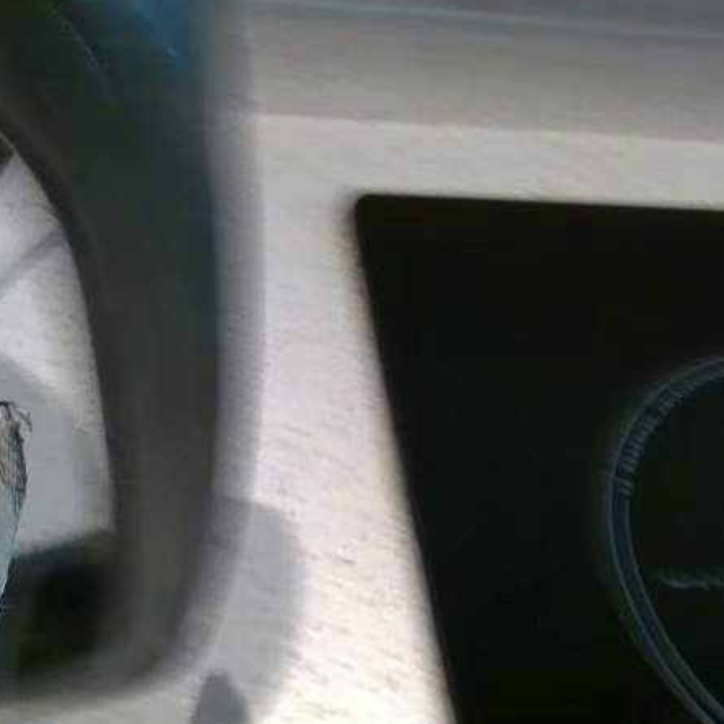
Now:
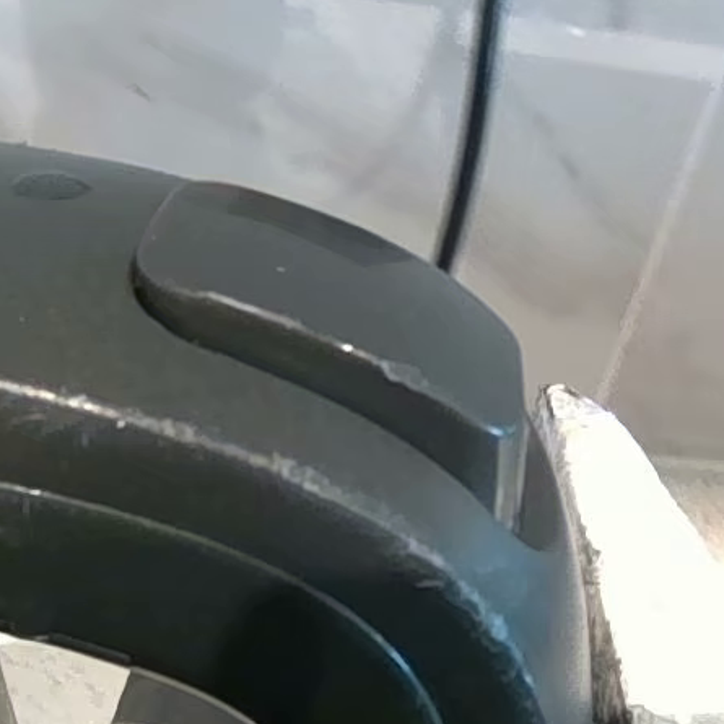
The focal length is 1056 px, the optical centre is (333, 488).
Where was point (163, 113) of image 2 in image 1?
out of view
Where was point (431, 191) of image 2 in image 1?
out of view
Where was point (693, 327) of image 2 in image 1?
out of view
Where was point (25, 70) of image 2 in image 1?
out of view
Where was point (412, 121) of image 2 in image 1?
out of view
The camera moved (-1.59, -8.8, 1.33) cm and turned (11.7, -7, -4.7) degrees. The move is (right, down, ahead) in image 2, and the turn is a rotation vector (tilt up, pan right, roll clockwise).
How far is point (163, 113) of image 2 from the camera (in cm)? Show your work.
Same point in image 1: out of view, so can't triangulate
Estimated depth ≈ 34.0 cm
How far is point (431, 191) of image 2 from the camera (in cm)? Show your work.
Same point in image 1: out of view, so can't triangulate
Estimated depth ≈ 35.7 cm
